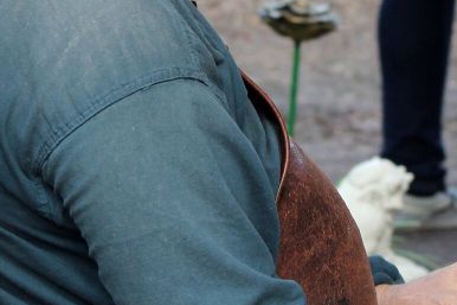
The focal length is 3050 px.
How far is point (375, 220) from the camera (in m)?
5.673
